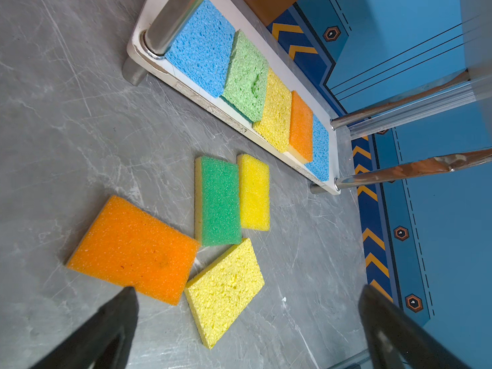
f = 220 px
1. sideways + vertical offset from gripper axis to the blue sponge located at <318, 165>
5.6 inches right and 4.1 inches down.
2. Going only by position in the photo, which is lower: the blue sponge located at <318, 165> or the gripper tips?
The gripper tips.
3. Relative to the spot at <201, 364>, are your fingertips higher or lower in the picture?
Higher.
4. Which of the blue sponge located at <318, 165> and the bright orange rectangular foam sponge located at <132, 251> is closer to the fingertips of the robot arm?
The bright orange rectangular foam sponge.
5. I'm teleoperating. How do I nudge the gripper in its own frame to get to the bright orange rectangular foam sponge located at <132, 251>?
4.6 inches left, 3.2 inches down and 4.3 inches forward.
